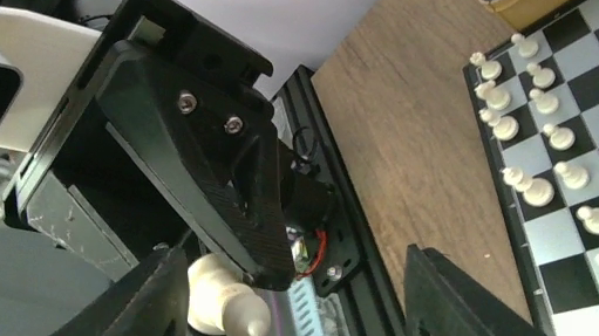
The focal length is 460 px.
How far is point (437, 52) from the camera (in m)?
0.511
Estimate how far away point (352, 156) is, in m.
0.552
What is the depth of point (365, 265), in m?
0.451
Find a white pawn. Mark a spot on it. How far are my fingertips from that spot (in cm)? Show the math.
Where the fingertips would meet: at (296, 273), depth ~ 9.5 cm
White pawn: at (490, 68), depth ~ 40.7 cm
Ahead = object depth - fingertip depth = 40.7 - 9.5 = 31.2 cm
Right of the fingertips ~ 17.9 cm
Down from the fingertips ~ -7.1 cm
Distance = sqrt(ahead**2 + right**2 + down**2) = sqrt(31.2**2 + 17.9**2 + (-7.1)**2) = 36.7 cm
